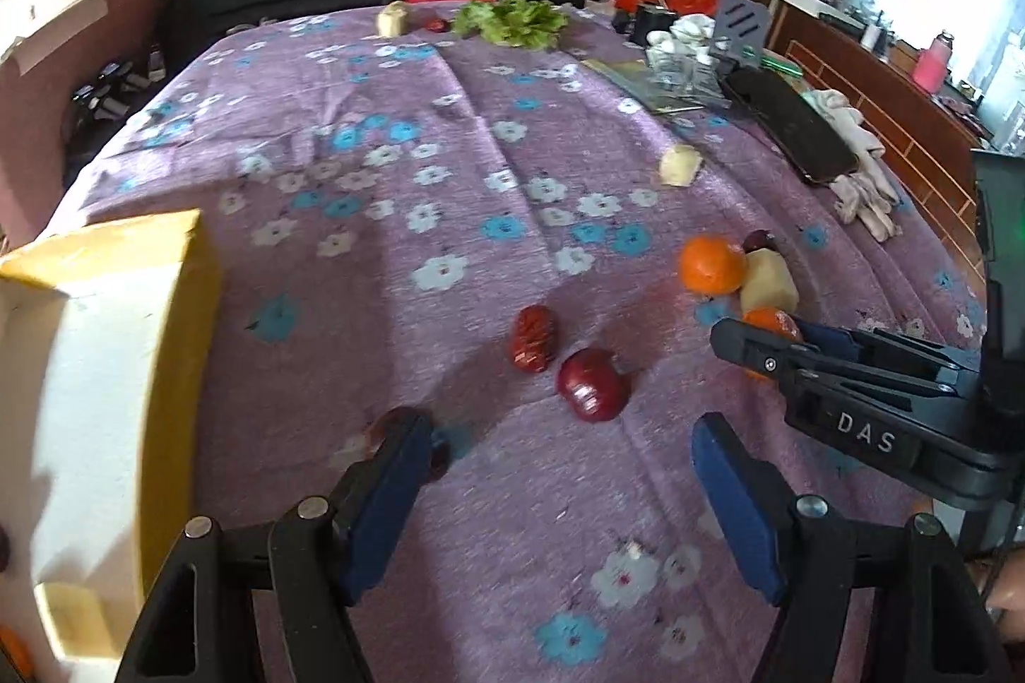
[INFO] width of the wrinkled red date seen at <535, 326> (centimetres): 1.9
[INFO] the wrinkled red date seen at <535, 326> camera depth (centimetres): 18.0
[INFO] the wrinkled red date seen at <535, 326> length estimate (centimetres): 2.8
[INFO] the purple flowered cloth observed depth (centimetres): 23.6
